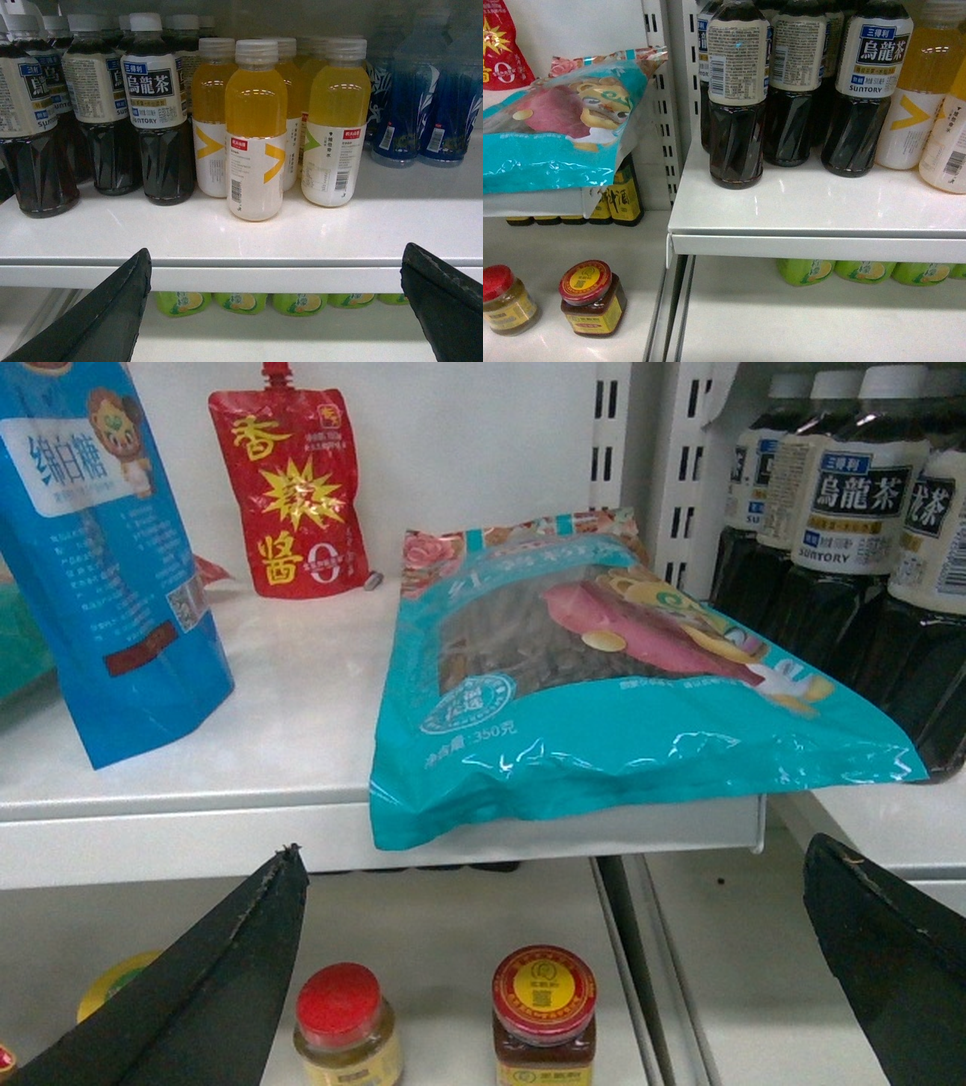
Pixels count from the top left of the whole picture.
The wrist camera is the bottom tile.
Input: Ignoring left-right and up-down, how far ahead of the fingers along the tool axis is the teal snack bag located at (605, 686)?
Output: 14.3cm
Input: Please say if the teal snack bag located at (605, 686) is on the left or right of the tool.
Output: right
